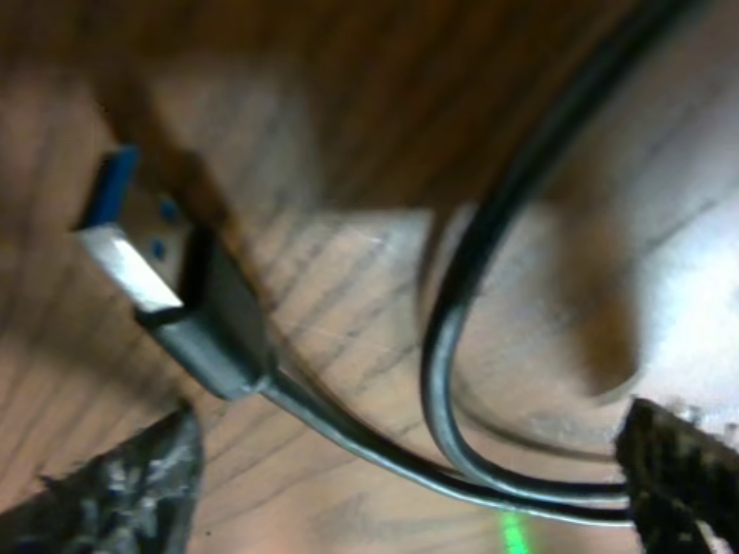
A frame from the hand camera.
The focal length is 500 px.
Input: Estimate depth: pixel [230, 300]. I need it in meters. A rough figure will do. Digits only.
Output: 0.06
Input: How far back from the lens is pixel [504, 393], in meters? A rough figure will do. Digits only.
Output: 0.09
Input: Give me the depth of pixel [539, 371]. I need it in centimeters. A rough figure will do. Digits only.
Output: 9
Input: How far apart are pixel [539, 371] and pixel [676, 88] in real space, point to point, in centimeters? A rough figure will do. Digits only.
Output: 5
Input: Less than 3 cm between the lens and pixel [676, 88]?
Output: No
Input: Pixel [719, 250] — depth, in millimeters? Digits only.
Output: 66
